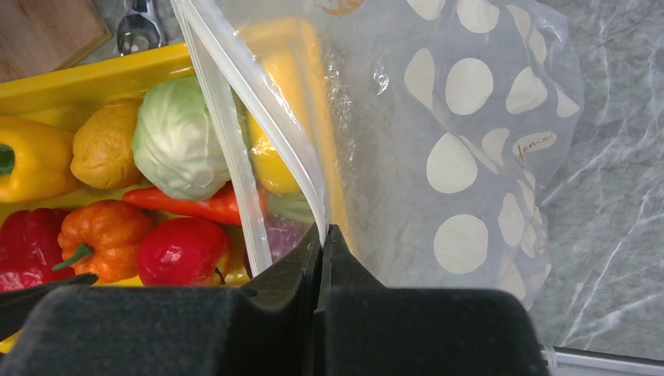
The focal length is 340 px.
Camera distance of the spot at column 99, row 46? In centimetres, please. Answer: Approx. 32.8cm.
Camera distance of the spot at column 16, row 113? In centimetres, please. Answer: Approx. 32.7cm.
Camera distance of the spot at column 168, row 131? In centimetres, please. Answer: Approx. 23.9cm.
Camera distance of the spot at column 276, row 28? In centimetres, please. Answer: Approx. 25.0cm.
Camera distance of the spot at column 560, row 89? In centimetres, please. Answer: Approx. 28.7cm.
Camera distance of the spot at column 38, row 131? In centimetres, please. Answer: Approx. 29.8cm.
